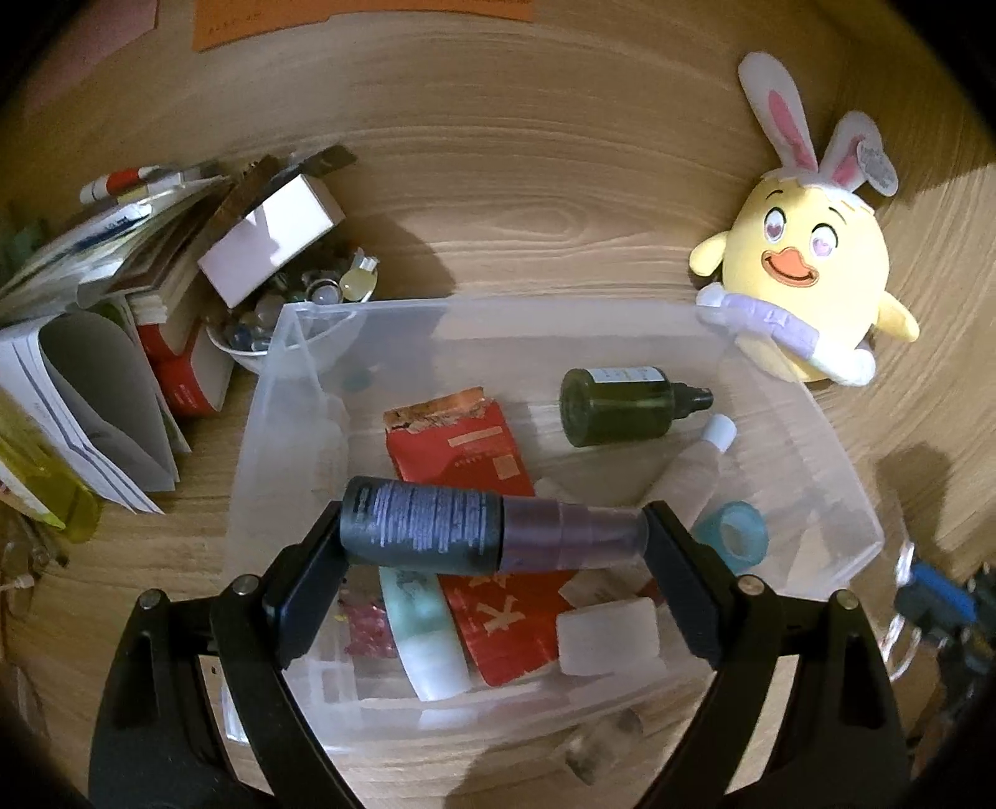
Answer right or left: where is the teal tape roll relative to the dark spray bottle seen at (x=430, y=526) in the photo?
right
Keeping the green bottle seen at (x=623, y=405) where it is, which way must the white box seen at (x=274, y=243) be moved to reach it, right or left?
right
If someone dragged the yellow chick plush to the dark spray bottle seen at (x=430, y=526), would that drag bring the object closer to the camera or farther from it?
closer
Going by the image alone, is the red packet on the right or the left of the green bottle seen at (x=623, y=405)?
left
